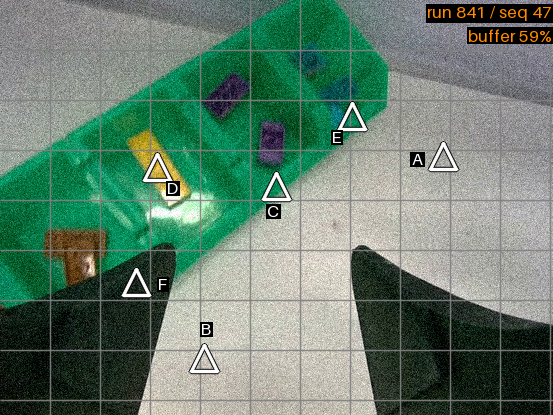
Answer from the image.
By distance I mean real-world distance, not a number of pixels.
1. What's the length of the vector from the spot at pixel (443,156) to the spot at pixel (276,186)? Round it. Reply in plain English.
They're about 29 centimetres apart.
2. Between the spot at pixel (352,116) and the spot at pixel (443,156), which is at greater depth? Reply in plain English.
It would be the spot at pixel (443,156).
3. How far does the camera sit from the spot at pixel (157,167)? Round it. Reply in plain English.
Maybe 41 centimetres.
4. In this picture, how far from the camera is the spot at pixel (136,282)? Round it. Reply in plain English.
11 centimetres or so.
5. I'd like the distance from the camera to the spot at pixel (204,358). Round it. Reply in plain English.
Somewhere near 40 centimetres.
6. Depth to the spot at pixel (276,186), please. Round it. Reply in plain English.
Roughly 41 centimetres.
